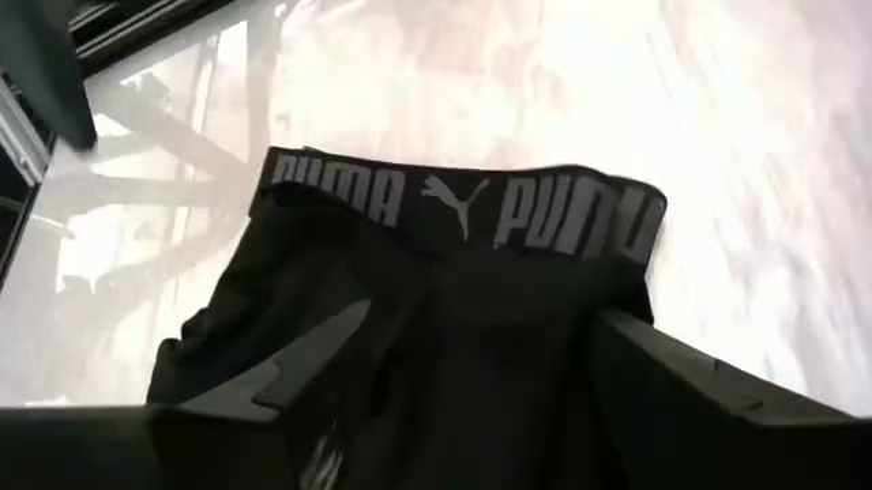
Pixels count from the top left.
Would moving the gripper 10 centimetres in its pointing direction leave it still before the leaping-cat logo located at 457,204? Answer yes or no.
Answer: no
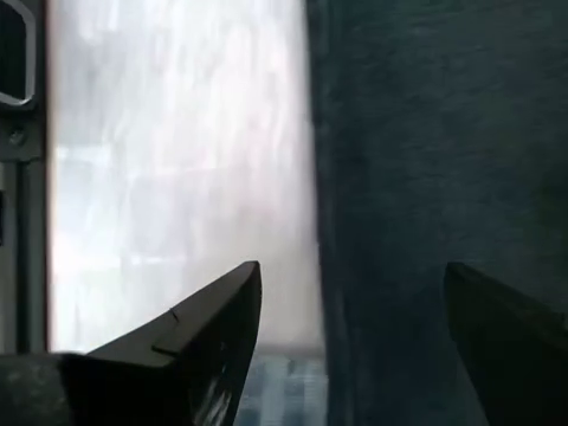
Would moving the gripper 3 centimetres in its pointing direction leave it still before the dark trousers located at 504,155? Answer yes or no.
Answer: yes
